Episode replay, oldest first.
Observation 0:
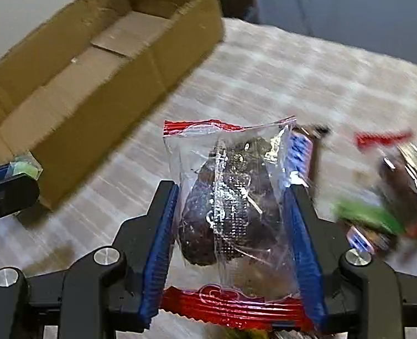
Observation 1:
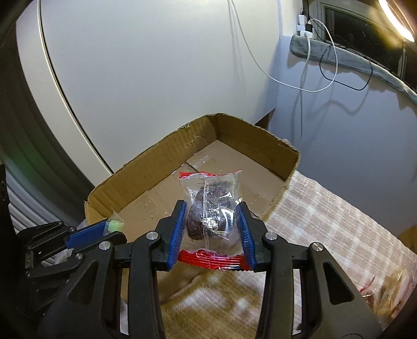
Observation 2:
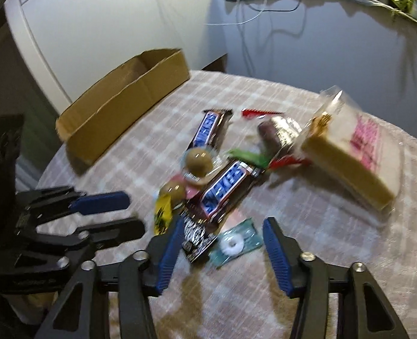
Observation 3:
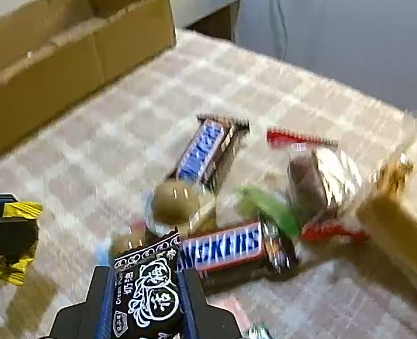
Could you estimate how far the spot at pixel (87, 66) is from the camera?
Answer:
Approx. 294 mm.
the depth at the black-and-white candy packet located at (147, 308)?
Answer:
Approx. 105 mm.
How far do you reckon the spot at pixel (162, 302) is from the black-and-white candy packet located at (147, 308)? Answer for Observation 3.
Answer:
Approx. 5 mm.
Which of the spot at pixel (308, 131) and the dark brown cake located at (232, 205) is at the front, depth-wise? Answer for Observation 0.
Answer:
The dark brown cake located at (232, 205).
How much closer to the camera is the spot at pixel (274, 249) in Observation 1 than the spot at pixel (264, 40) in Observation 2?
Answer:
477 mm.
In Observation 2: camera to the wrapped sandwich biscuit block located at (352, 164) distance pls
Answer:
Approx. 113 mm.
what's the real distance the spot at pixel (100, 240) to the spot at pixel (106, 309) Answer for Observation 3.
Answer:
Approx. 125 mm.
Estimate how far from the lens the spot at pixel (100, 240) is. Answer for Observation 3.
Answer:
Approx. 209 mm.
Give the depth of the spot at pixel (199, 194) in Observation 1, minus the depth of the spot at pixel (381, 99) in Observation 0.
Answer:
-137 mm.
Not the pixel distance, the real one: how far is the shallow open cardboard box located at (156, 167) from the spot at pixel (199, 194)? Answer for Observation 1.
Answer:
Approx. 147 mm.
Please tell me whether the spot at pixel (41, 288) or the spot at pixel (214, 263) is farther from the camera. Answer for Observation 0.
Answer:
The spot at pixel (214, 263).
